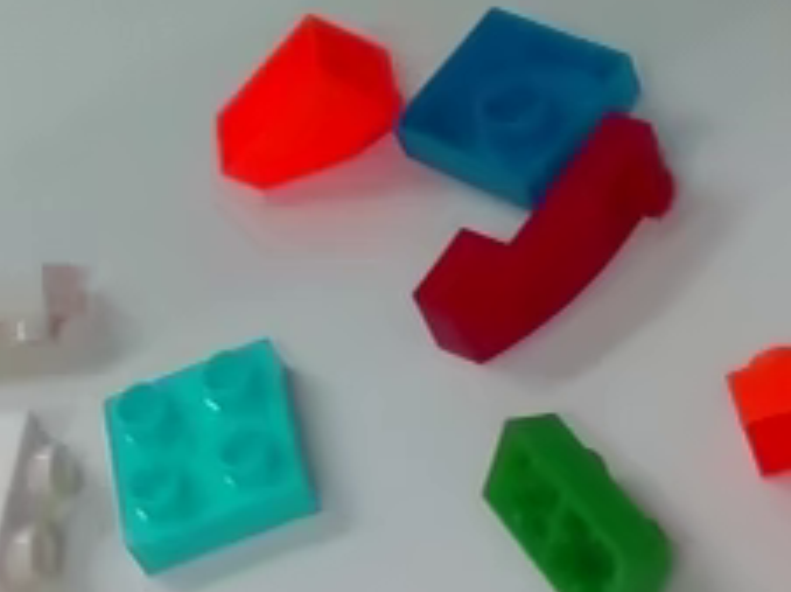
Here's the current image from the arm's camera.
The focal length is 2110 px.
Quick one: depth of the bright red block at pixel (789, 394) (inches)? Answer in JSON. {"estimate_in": 12.5}
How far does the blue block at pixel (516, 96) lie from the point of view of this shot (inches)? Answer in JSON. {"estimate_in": 15.0}
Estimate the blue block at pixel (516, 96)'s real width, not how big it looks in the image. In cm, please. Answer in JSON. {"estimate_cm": 3.4}
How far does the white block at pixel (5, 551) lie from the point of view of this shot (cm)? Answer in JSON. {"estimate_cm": 35.3}
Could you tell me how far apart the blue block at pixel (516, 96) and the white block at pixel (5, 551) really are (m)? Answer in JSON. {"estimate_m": 0.120}
